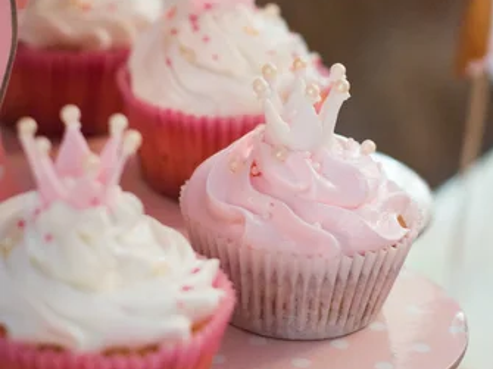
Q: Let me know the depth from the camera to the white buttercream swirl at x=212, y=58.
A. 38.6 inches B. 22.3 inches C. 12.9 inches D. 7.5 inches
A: B
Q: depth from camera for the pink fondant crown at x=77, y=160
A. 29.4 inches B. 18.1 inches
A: B
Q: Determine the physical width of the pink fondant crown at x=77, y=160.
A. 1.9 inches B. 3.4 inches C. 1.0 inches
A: C
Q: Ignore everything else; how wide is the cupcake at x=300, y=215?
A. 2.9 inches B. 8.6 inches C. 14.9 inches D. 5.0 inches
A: A
